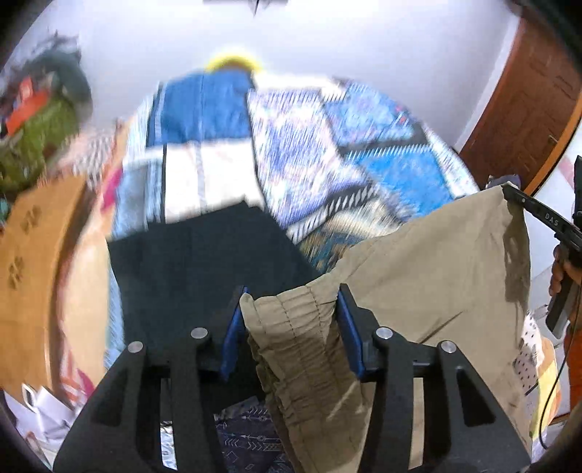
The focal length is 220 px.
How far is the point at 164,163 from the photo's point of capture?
0.32 meters

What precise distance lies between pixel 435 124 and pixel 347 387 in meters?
2.19

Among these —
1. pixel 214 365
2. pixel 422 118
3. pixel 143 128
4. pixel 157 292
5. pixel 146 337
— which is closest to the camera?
pixel 214 365

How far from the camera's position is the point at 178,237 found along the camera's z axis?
0.903 ft

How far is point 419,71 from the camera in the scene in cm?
108.0

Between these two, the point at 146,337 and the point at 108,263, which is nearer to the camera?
the point at 146,337

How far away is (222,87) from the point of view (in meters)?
0.39

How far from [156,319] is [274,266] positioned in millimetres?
160

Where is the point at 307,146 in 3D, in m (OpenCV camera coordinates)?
(0.029, -0.174, 0.419)

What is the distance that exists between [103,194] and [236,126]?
0.28 metres

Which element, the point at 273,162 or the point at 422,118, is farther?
the point at 422,118

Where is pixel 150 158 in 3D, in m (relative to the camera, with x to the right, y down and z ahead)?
(-0.244, -0.130, 0.311)

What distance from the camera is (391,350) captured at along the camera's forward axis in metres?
0.06

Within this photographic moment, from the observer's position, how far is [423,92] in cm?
123.5

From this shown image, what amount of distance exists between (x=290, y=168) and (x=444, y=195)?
318mm

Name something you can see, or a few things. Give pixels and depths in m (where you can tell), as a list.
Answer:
- gathered elastic waistband (295, 328): 0.105 m
- folded black garment (204, 262): 0.268 m
- khaki pants (429, 262)

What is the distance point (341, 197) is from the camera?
1.008 ft

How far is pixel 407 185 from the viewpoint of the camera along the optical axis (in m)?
0.39
